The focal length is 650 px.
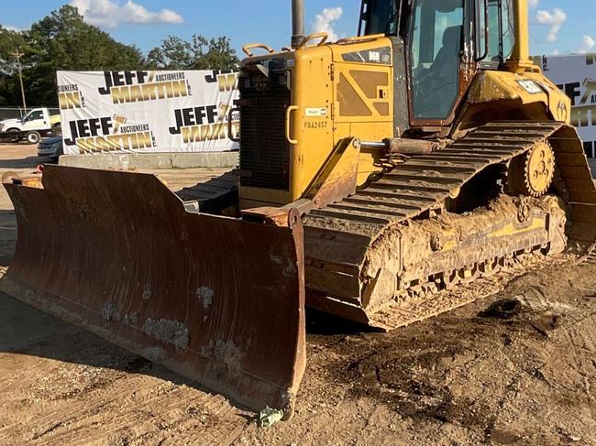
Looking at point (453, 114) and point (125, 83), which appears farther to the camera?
point (125, 83)

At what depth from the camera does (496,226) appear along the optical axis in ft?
19.7

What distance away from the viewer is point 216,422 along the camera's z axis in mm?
3586

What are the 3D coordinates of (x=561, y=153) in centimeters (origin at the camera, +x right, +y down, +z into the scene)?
(286, -76, 705)

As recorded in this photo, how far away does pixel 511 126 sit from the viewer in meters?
6.31

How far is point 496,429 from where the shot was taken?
345 centimetres

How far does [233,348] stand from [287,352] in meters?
0.44

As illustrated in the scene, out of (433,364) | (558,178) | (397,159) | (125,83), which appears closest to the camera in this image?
(433,364)

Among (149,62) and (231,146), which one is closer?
(231,146)

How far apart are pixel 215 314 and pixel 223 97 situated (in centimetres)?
1655

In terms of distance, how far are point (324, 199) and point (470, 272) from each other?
1.65 meters

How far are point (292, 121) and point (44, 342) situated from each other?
259 centimetres

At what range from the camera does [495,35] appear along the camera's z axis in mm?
6714

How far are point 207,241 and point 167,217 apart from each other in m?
0.42

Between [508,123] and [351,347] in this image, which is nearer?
[351,347]

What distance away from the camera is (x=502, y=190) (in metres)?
6.44

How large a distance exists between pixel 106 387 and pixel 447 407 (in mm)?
2105

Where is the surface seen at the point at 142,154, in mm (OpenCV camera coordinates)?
(-4685, -2072, 19679)

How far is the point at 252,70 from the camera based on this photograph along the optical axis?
569cm

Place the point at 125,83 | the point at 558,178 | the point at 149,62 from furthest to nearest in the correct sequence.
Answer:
the point at 149,62 → the point at 125,83 → the point at 558,178

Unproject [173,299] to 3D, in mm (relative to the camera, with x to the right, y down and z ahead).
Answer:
(-879, 539, 4591)

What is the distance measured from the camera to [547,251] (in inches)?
277

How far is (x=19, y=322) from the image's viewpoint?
5.46 metres
